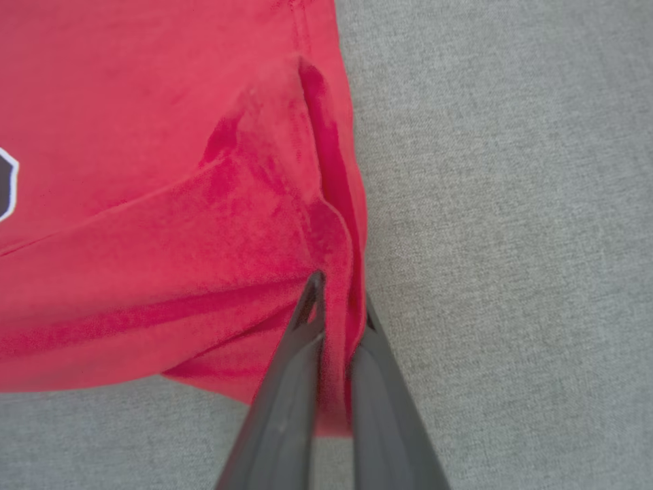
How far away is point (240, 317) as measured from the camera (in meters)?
0.125

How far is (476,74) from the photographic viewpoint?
140 mm

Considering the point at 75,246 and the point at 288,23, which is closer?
the point at 75,246

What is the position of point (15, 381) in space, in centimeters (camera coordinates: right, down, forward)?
(-12.4, 5.4, 12.9)

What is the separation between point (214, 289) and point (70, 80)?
12.1cm

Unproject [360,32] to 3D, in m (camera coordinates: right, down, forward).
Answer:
(0.015, -0.093, 0.151)

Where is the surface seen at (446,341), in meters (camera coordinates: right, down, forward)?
(0.044, 0.035, 0.118)

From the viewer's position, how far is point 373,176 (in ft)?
0.435

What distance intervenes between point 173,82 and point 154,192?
5.2cm

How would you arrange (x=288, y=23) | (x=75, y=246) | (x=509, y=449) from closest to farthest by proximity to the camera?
(x=509, y=449) < (x=75, y=246) < (x=288, y=23)

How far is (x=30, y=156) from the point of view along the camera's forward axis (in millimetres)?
151

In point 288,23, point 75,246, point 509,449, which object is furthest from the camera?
point 288,23

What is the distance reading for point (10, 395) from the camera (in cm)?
13.2

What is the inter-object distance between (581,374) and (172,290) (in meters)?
0.154

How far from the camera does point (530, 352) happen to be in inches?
4.51

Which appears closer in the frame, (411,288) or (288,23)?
(411,288)

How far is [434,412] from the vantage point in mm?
114

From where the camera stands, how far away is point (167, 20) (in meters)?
0.159

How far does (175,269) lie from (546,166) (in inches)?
5.86

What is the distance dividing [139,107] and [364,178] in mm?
103

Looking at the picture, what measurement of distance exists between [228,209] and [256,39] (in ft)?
0.267

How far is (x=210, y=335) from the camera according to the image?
4.89 inches

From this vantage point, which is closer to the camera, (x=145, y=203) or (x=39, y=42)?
(x=145, y=203)
